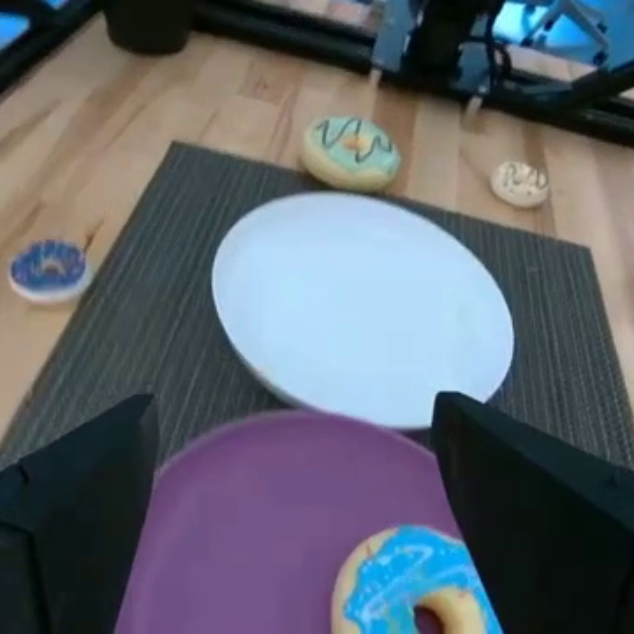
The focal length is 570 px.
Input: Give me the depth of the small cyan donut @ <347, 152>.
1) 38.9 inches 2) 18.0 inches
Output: 2
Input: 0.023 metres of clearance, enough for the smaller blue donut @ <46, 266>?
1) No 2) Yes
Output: 1
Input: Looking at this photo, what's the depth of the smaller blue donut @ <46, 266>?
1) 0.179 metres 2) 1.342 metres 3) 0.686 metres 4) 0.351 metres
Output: 4
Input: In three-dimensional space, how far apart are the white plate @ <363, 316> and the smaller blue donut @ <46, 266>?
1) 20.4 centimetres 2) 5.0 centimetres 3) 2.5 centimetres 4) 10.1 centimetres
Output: 1
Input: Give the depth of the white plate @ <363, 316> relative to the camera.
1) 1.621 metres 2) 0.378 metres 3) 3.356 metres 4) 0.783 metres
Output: 2
